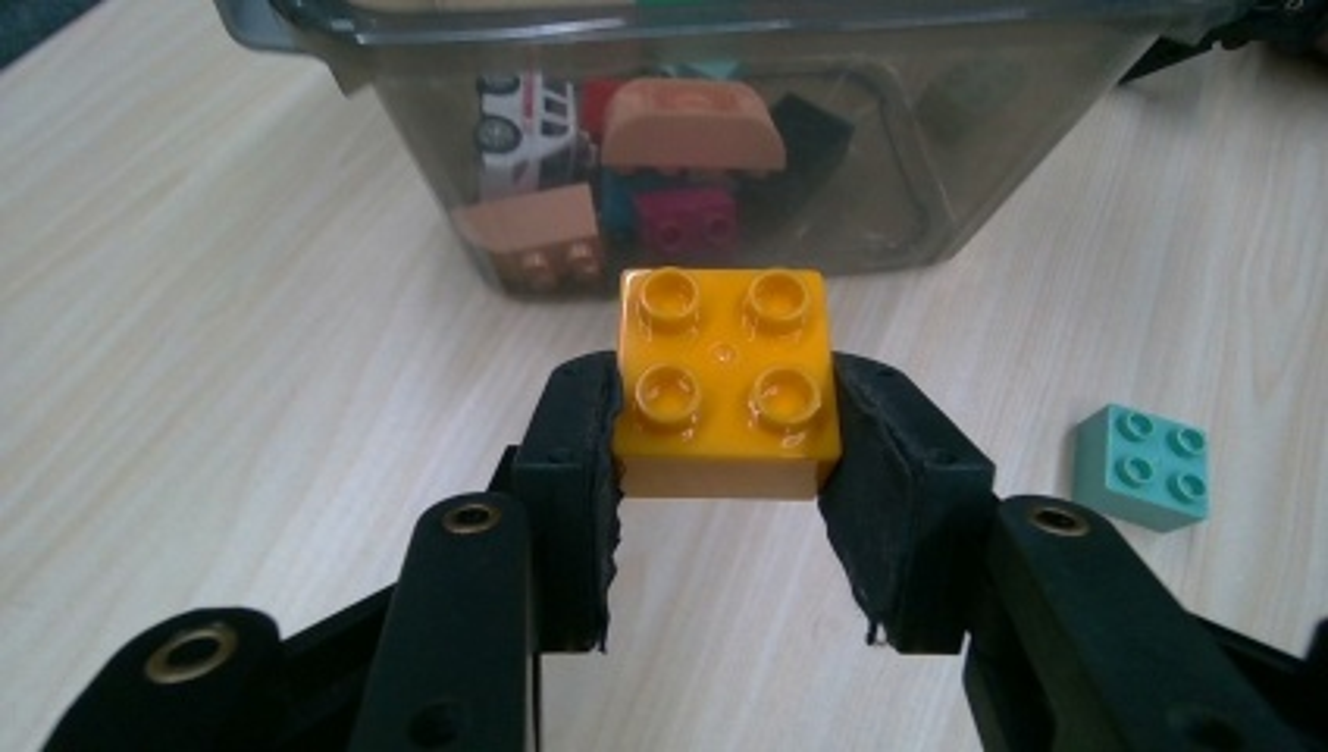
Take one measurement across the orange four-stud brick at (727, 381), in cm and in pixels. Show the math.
Physical size ≈ 3.7 cm
Opposite edges: (725, 495), (729, 269)
Size in the image = √((729 − 725)² + (495 − 269)²) = 226 px
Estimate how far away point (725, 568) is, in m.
0.22
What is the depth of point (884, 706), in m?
0.20
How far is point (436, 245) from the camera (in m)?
0.27
